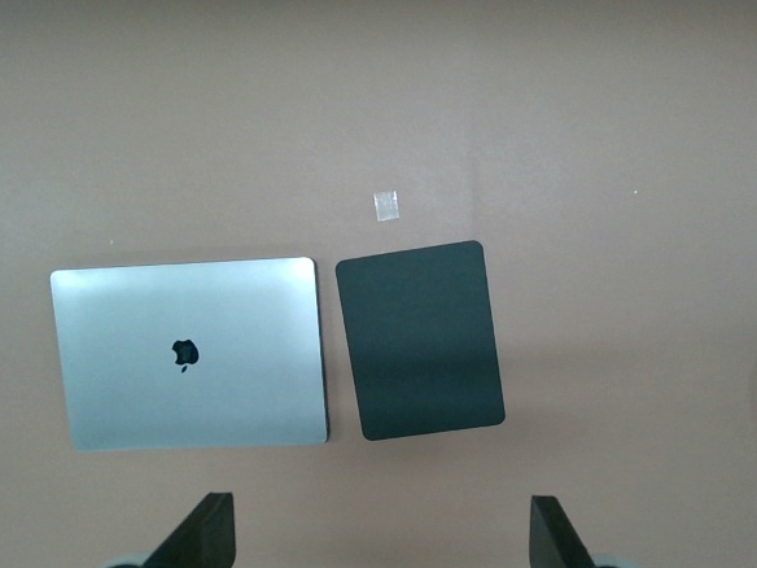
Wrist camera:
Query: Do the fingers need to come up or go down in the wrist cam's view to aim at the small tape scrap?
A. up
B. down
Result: A. up
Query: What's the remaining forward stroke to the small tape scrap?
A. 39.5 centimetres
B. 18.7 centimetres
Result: A. 39.5 centimetres
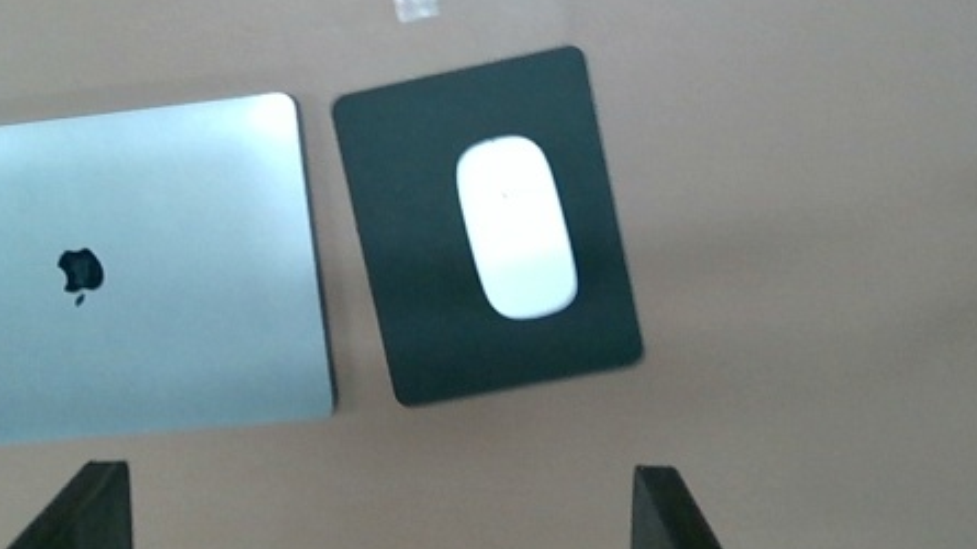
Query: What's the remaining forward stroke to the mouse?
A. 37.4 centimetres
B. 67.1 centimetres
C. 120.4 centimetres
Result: A. 37.4 centimetres
